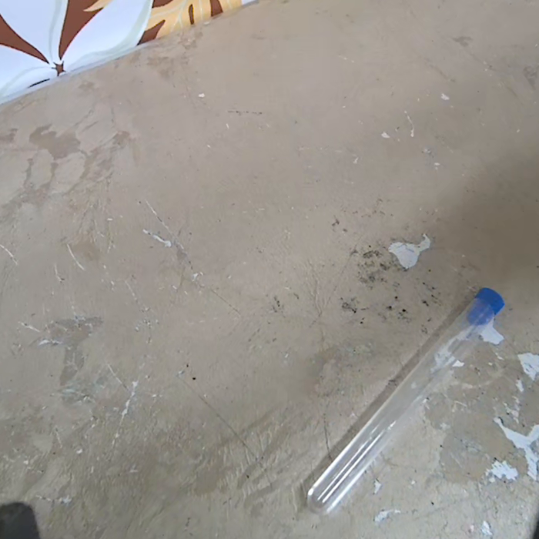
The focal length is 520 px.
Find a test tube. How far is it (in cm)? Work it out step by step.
Position in the image: (456, 339)
Edge pixels: (313, 510), (494, 291)
Size in pixels = √((494 − 313)² + (510 − 291)²) = 284 px
Real size ≈ 15.8 cm
Distance = focal length × real size ÷ size in pixels = 520 × 15.8 ÷ 284 = 28.9 cm
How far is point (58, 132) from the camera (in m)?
0.432
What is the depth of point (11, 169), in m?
0.407
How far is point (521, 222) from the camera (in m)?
0.363
